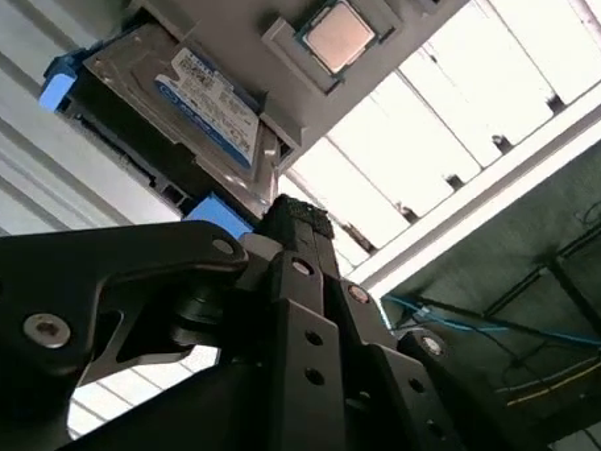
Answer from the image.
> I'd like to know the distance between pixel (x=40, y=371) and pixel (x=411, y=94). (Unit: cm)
33.2
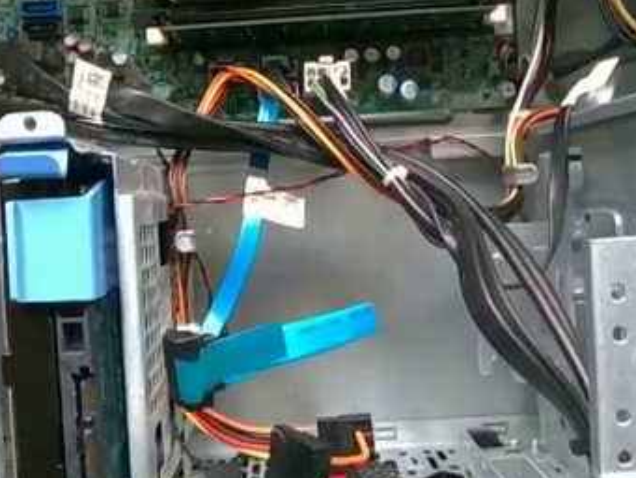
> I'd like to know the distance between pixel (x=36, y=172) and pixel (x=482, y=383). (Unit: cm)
24.1
